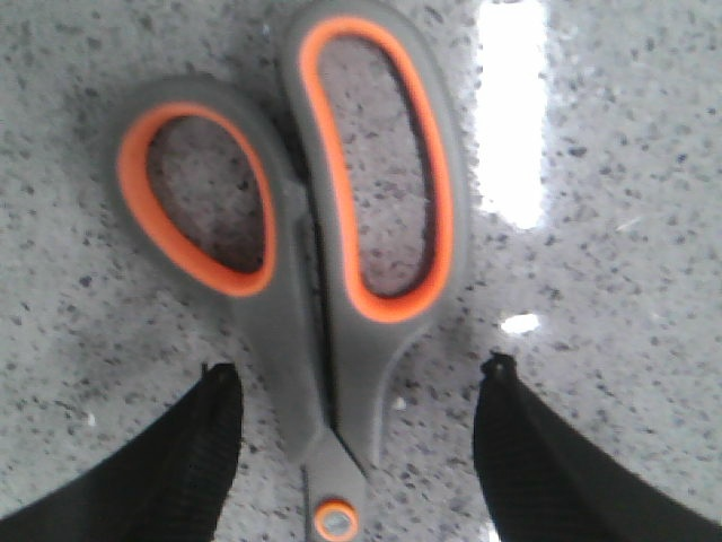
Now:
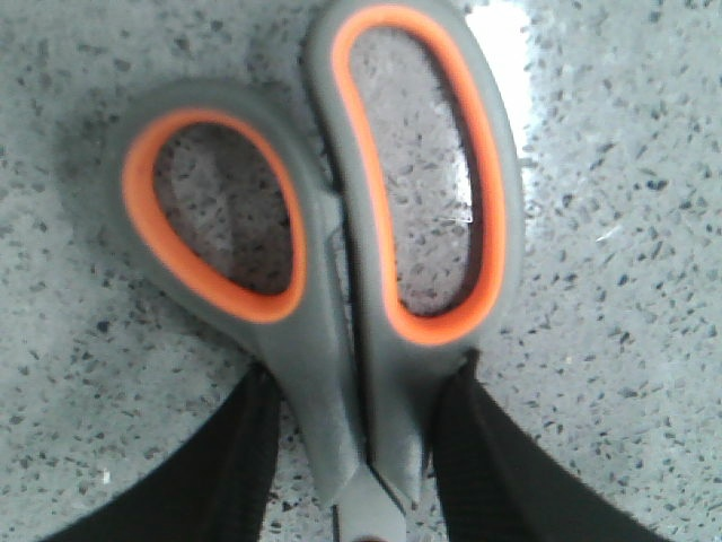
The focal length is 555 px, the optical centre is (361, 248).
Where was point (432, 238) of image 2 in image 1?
[392, 225]
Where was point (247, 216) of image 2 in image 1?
[225, 197]
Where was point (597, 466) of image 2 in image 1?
hidden
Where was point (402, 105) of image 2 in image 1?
[365, 106]
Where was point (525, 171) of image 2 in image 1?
[470, 169]
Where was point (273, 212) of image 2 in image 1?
[248, 195]
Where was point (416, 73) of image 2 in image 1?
[379, 79]
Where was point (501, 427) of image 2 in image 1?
on the gripper
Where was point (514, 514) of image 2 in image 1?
on the gripper
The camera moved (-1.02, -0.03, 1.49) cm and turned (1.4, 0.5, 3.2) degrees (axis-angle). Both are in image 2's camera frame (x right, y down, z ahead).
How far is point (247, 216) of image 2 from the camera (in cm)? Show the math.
Same point in image 1: (225, 197)
Lens distortion: small
Without the rotation = (225, 197) rotated by (-1.4, -0.5, -3.2) degrees = (218, 218)
Shift in x = 218 - 247 = -29 px
Pixels from centre = 218 - 361 = -143 px
Depth = (focal length * move right - pixels from centre * move ahead) / shift = (555 * (-1.02) - (-143) * 1.49) / (-29) = (-566.1 - (-213.07)) / (-29) = -353.03 / (-29) = 12.2 cm
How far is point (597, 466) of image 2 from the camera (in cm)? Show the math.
Same point in image 1: hidden, so can't triangulate
Depth by eye: about 13.2 cm
